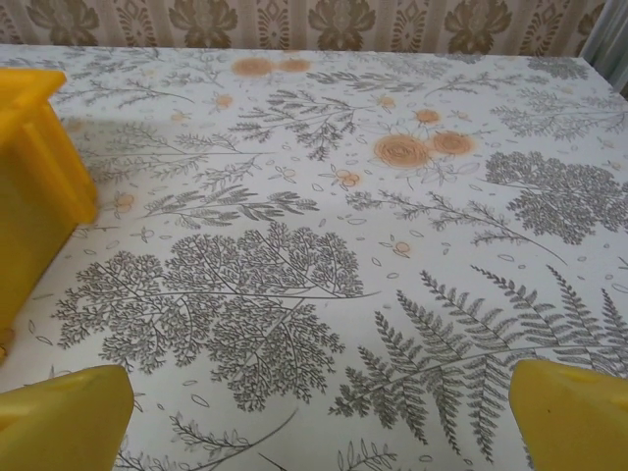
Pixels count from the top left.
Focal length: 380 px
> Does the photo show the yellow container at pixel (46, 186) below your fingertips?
no
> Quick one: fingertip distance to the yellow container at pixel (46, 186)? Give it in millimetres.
183 millimetres
